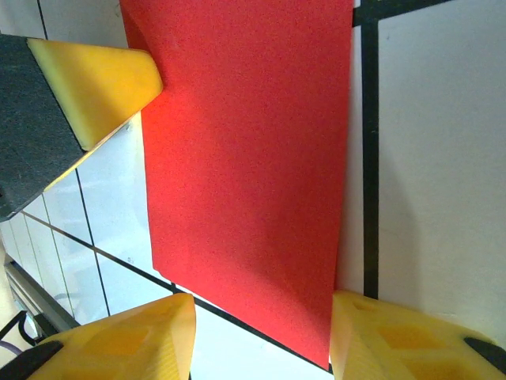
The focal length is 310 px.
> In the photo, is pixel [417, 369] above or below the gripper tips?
In the photo, pixel [417, 369] is below the gripper tips.
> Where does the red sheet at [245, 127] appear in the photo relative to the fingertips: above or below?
In the photo, the red sheet at [245, 127] is above the fingertips.
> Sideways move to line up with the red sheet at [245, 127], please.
Approximately 0.4 cm left.
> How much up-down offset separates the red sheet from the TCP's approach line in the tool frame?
Move 4.7 cm up.
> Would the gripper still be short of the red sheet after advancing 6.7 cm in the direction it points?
No
